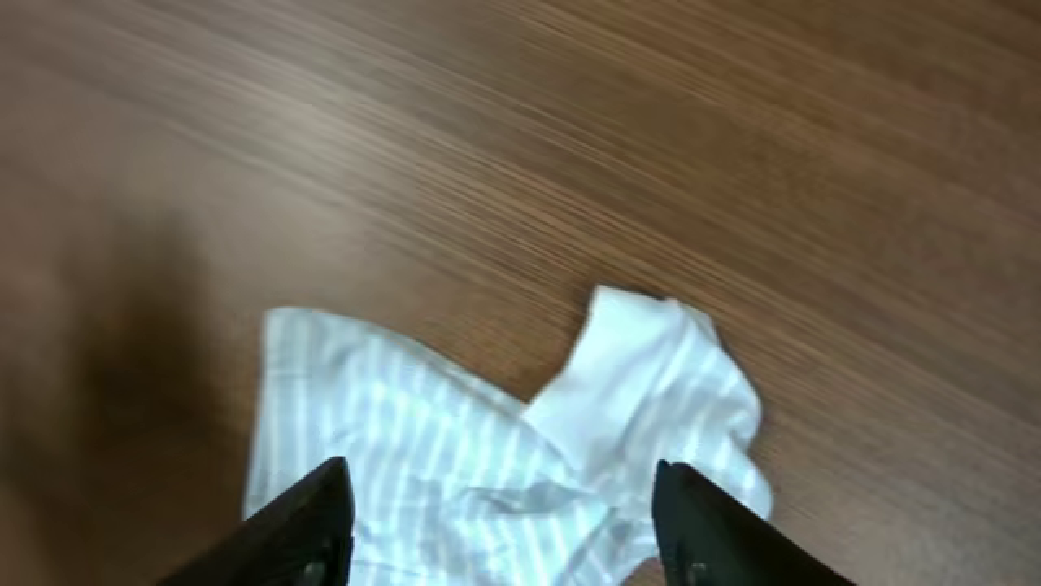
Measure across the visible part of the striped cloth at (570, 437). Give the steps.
Real span ~ 20.6 cm
Edge pixels: (252, 459), (757, 425)
Span in the image = sqrt((757 - 252)**2 + (459 - 425)**2) = 506 px
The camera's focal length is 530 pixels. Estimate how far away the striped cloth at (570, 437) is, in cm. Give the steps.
Distance from the camera = focal length * real span / span in the image = 530 * 20.6 / 506 = 21.6 cm
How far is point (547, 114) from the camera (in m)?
0.215
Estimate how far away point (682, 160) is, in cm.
20.8
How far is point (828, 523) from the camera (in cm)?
19.6
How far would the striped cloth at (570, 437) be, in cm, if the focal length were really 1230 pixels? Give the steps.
Distance from the camera = focal length * real span / span in the image = 1230 * 20.6 / 506 = 50.1 cm
